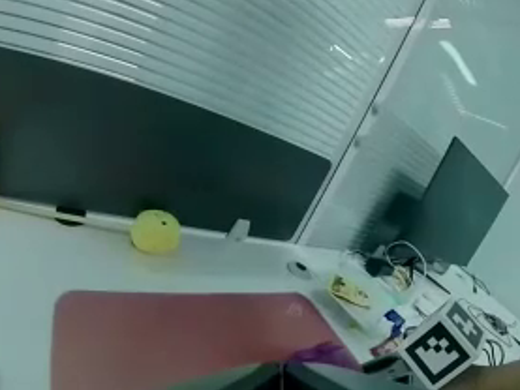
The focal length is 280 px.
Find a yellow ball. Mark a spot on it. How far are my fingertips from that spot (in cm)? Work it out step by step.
Where the fingertips would meet: at (301, 357), depth ≈ 11.0 cm
Yellow ball: at (156, 229), depth ≈ 44.3 cm
Forward = object depth - fingertip depth = 44.3 - 11.0 = 33.3 cm
Right of the fingertips ≈ -21.3 cm
Down from the fingertips ≈ -5.0 cm
Straight-line distance = sqrt(forward^2 + right^2 + down^2) = sqrt(33.3^2 + (-21.3)^2 + (-5.0)^2) = 39.8 cm
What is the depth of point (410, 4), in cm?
54.3
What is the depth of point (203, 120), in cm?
46.3
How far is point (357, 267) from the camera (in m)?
0.804
